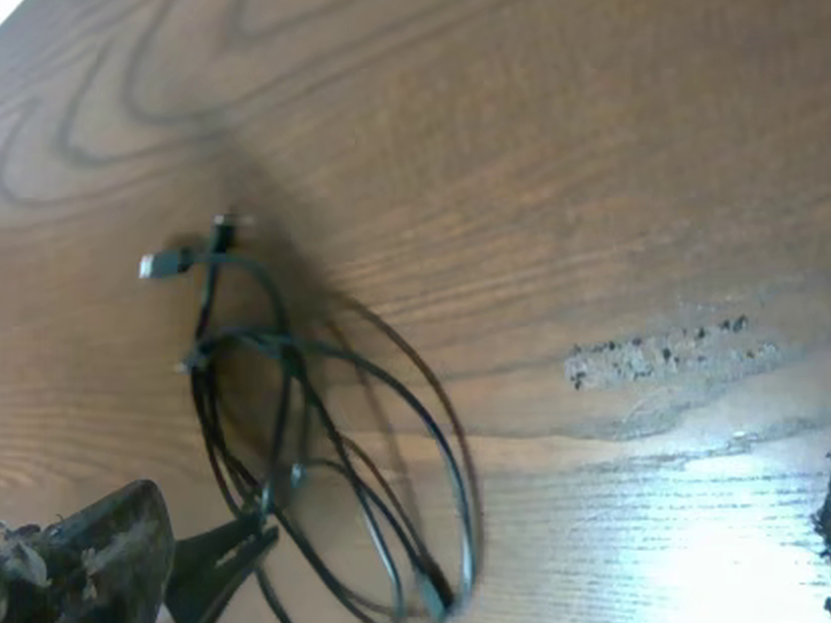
Estimate how much forward motion is left before the fingertips come level with the coil at x=442, y=474. Give it in centimeters. Answer: 18.2 cm.
Do I correct left or right to get aligned with the coil at x=442, y=474? Answer: Left.
